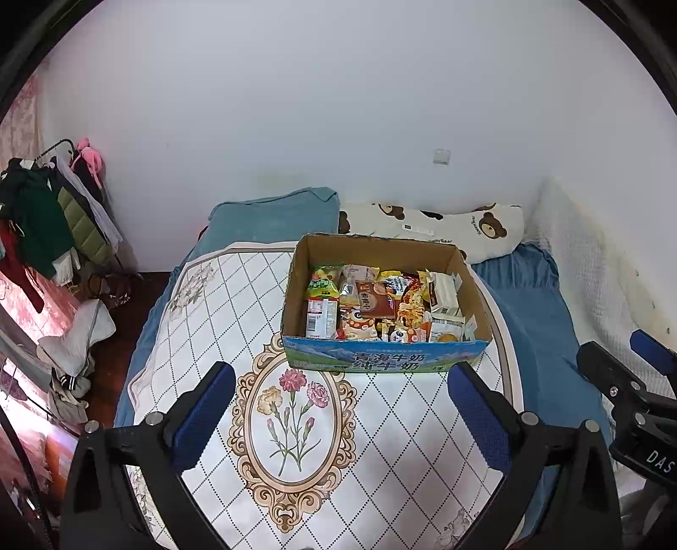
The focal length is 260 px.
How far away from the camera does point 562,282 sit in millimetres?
825

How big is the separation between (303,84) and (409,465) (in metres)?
1.104

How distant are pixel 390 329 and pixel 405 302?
6.6cm

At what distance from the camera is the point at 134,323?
116.2 centimetres

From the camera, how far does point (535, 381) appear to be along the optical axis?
1.111 feet

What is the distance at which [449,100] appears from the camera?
0.736 meters

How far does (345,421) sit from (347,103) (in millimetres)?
984

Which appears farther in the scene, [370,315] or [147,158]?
[147,158]

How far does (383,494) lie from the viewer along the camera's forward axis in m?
0.254

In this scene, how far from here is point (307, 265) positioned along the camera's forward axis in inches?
18.56

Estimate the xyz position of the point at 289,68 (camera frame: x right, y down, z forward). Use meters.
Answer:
(-0.183, -0.788, 0.690)

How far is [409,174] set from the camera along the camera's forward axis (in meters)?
0.998

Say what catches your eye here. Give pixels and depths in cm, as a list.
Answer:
- cardboard box (383, 296): 42.2 cm

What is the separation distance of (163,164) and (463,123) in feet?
4.405

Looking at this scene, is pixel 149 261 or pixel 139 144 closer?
pixel 139 144

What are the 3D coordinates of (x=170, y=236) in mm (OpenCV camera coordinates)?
(-964, -285, 1243)

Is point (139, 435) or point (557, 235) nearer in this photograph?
point (139, 435)

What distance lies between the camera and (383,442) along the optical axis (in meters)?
0.301
